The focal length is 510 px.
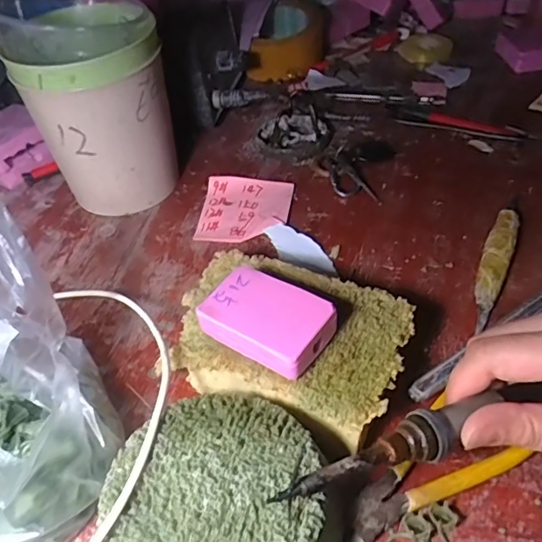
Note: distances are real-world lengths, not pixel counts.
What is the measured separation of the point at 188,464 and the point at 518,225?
29.8 cm

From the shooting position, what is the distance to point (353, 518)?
251mm

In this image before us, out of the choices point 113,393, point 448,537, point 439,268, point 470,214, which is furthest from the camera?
point 470,214

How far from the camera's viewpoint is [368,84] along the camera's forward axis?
579 mm

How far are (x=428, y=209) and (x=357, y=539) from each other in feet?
0.871

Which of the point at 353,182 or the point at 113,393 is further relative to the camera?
the point at 353,182

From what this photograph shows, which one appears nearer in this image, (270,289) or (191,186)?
(270,289)

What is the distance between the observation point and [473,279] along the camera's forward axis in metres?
0.362

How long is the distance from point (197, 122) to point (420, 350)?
0.314 metres

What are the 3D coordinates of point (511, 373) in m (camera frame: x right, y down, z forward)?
(0.111, 0.048, 0.239)

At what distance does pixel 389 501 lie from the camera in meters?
0.252

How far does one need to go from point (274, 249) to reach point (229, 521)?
0.225 metres

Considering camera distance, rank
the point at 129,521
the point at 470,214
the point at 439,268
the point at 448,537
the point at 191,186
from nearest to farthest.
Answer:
the point at 129,521
the point at 448,537
the point at 439,268
the point at 470,214
the point at 191,186

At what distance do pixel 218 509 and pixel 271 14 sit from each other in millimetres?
559

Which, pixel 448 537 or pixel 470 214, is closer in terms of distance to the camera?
pixel 448 537

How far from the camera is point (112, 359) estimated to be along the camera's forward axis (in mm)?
338

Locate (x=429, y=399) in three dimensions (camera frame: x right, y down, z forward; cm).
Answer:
(9.3, 7.5, 30.0)

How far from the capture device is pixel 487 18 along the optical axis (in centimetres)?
66.4

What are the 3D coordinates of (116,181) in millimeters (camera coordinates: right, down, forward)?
(-127, -73, 422)

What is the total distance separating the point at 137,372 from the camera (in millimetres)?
330

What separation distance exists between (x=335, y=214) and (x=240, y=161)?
4.72 inches

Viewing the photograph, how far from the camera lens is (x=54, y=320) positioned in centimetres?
26.9

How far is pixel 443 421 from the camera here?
0.230 meters
